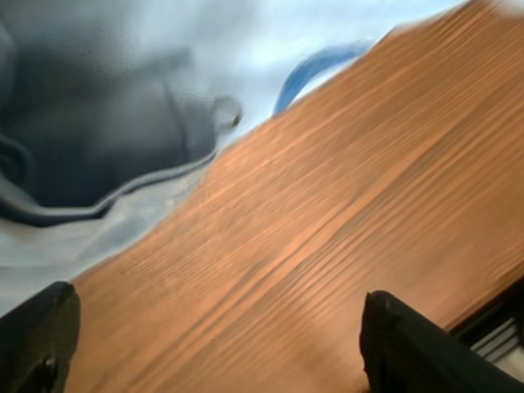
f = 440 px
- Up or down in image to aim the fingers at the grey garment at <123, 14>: up
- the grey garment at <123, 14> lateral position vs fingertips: left by 3.2 centimeters
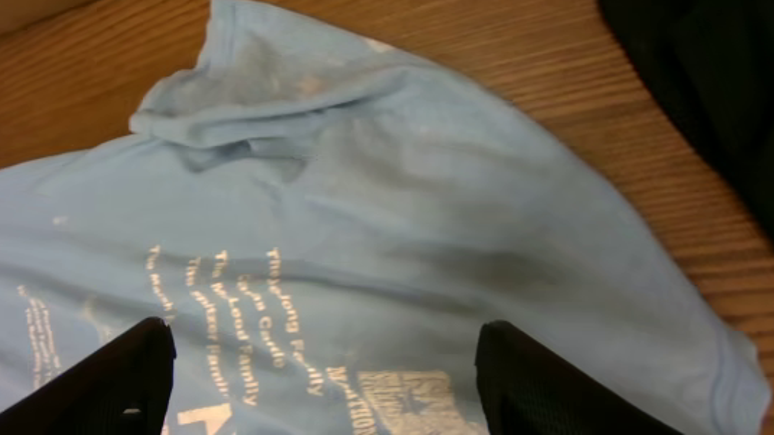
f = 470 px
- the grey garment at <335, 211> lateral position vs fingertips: right by 0.7 centimeters
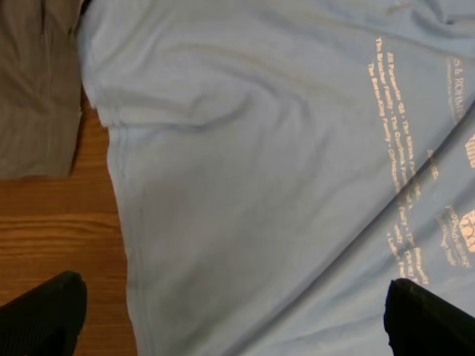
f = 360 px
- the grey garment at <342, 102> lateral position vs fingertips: right by 9.2 centimeters
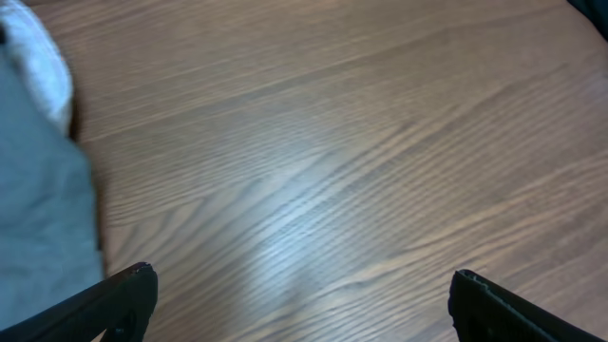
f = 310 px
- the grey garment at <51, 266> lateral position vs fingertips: left by 17.0 centimeters
